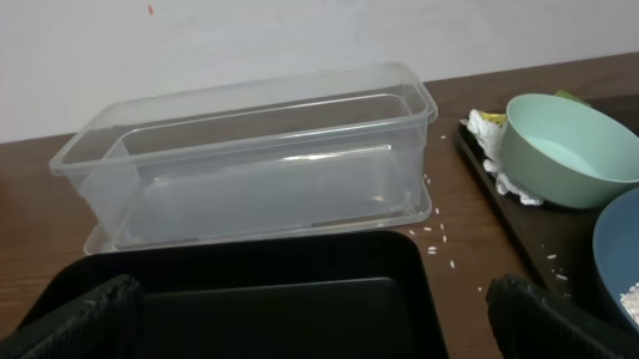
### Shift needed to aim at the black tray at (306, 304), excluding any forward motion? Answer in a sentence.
The move is 5mm to the left and 146mm down.

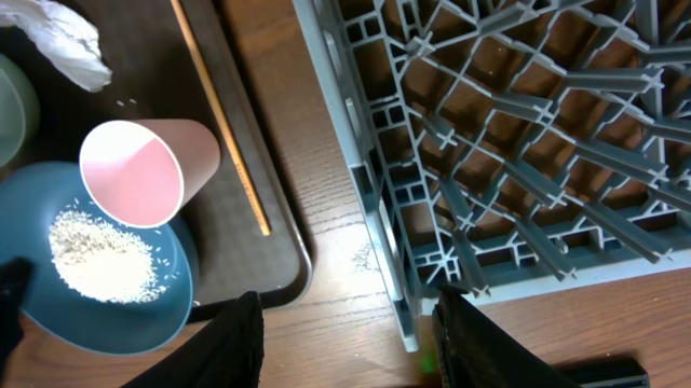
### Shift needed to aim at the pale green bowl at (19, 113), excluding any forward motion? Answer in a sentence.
The move is 266mm to the left and 12mm up.

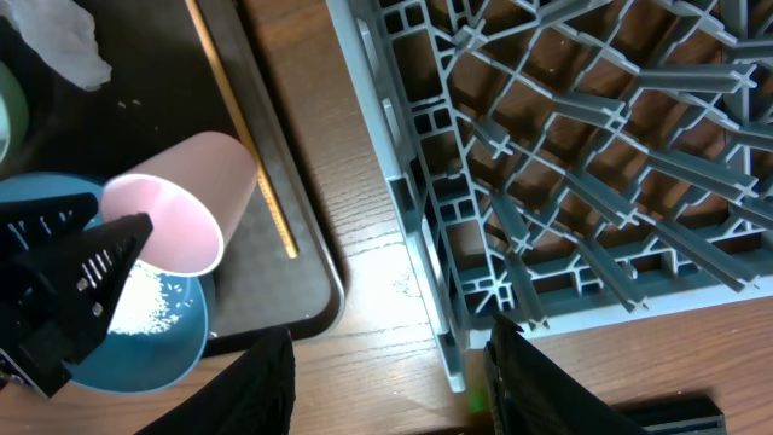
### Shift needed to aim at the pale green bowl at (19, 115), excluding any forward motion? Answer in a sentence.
The move is 269mm to the left and 20mm up.

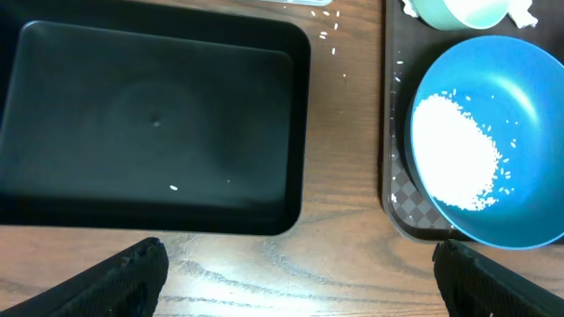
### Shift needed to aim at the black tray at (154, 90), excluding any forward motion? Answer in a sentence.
The move is 134mm to the left and 0mm up.

